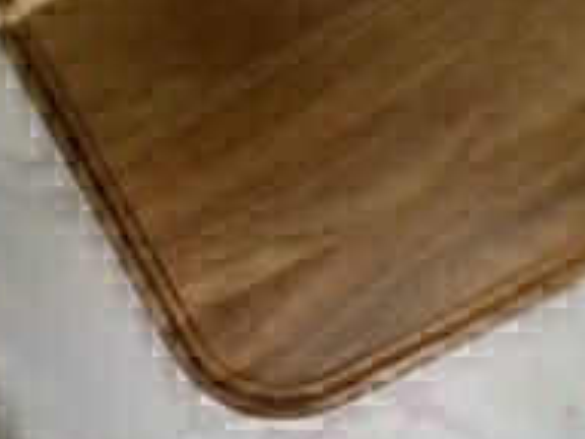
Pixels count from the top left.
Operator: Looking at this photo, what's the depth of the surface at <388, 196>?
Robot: 409 mm.
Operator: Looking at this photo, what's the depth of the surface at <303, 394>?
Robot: 404 mm.
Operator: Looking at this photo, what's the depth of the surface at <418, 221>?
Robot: 407 mm.
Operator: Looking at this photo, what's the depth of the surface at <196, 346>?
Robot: 409 mm.
